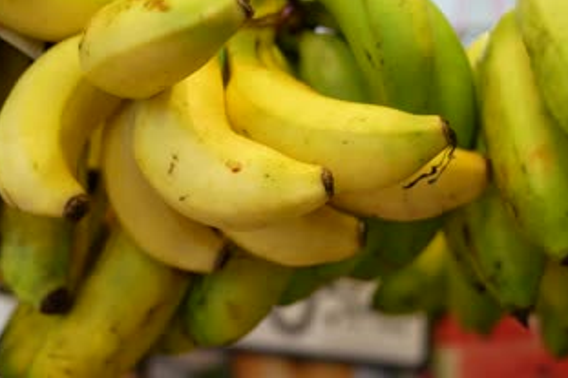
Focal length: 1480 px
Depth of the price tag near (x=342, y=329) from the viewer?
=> Approximately 52.8 inches
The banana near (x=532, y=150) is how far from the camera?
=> Approximately 28.7 inches
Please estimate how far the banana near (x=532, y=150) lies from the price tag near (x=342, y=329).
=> Approximately 25.2 inches
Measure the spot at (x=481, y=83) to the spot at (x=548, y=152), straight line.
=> Approximately 2.6 inches
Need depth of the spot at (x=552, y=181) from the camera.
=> Approximately 28.3 inches
